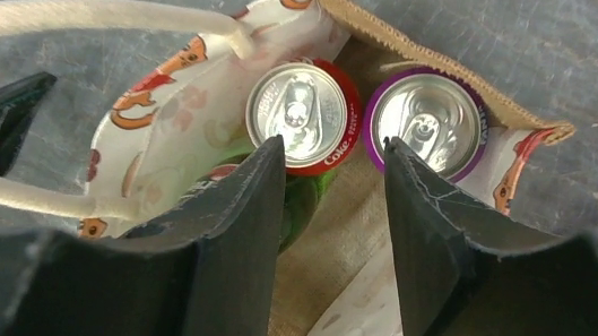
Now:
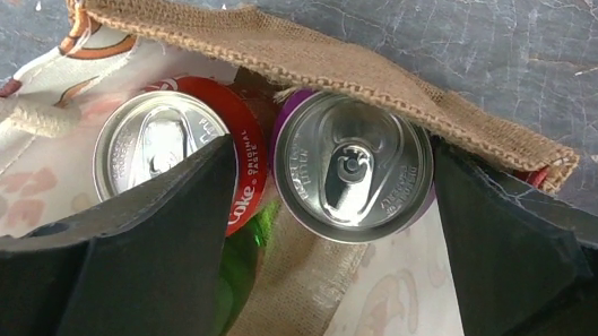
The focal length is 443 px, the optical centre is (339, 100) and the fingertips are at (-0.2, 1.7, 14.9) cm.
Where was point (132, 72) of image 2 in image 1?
[292, 30]
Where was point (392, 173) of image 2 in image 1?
[450, 139]
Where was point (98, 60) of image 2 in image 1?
[288, 10]
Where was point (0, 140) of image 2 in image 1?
[212, 50]
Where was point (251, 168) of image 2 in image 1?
[351, 129]
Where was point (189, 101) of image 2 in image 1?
[320, 75]
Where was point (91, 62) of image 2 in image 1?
[284, 10]
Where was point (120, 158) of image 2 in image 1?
[265, 102]
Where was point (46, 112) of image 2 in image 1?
[247, 37]
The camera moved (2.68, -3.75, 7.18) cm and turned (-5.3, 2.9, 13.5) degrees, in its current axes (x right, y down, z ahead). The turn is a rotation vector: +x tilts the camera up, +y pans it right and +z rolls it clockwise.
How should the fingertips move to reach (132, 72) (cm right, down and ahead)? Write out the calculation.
Match in image 1: (292, 30)
Lens distortion: small
Without the rotation = (292, 30) rotated by (5.3, -2.9, -13.5) degrees = (248, 3)
Parallax in x = 248 - 132 = 116 px
Pixels from centre = 248 - 339 = -91 px
Depth = (focal length * move right - pixels from centre * move ahead) / parallax = (443 * 2.68 - (-91) * 7.18) / 116 = (1187.24 - (-653.38)) / 116 = 1840.62 / 116 = 15.9 cm
Right of the camera = (x - centre x) * depth / focal length = (132 - 339) * 15.9 / 443 = -7.4 cm
Down from the camera = (y - centre y) * depth / focal length = (72 - 100) * 15.9 / 443 = -1.0 cm
Offset = (right, down, depth) - fingertips = (-7.4, -1.0, 15.9) - (-0.2, 1.7, 14.9) = (-7.2, -2.7, 1.0) cm
Between the fingers? no
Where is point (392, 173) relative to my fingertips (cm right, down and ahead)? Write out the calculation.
Match in image 1: (450, 139)
Lens distortion: small
Without the rotation = (450, 139) rotated by (5.3, -2.9, -13.5) degrees = (428, 74)
Parallax in y = 74 - 173 = -99 px
Pixels from centre = 74 - 100 = -26 px
Depth = (focal length * move down - pixels from centre * move ahead) / parallax = (443 * (-3.75) - (-26) * 7.18) / (-99) = (-1661.25 - (-186.68)) / (-99) = -1474.57 / (-99) = 14.9 cm
Right of the camera = (x - centre x) * depth / focal length = (392 - 339) * 14.9 / 443 = 1.8 cm
Down from the camera = (y - centre y) * depth / focal length = (173 - 100) * 14.9 / 443 = 2.5 cm
Offset = (right, down, depth) - fingertips = (1.8, 2.5, 14.9) - (-0.2, 1.7, 14.9) = (2.0, 0.8, 0.0) cm
Between the fingers? yes
